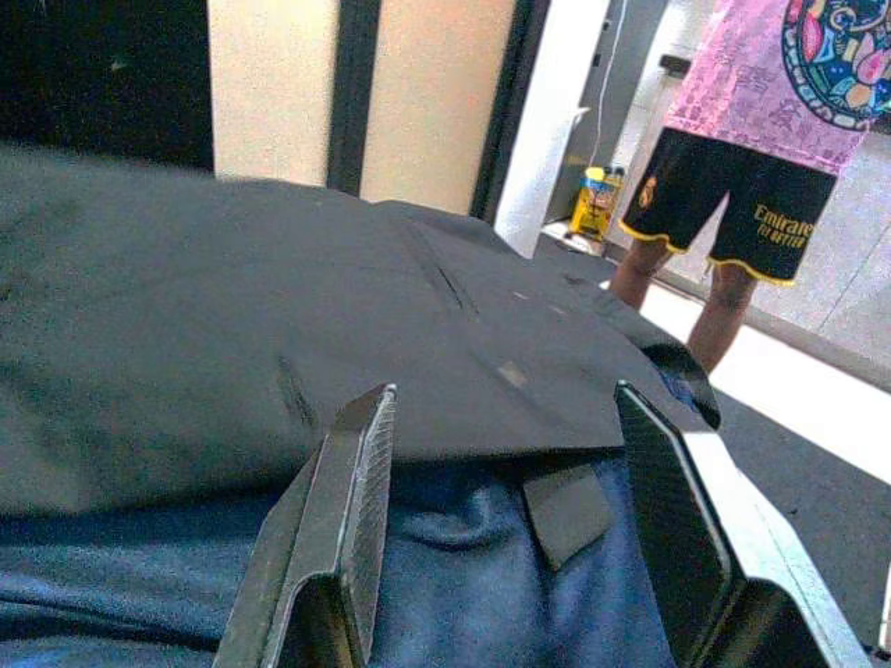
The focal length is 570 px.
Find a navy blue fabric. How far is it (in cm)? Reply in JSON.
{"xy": [131, 587], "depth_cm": 12.4}
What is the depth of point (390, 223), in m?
0.29
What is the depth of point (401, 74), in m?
0.82
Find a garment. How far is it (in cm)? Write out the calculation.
Location: (777, 195)
Edge pixels: (642, 179), (812, 232)
Span in the image = √((812 − 642)² + (232 − 179)²) = 178 px
Actual span ≈ 30.4 cm
Distance from the camera = focal length × actual span / span in the image = 570 × 30.4 / 178 = 97.3 cm
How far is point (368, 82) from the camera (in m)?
0.80
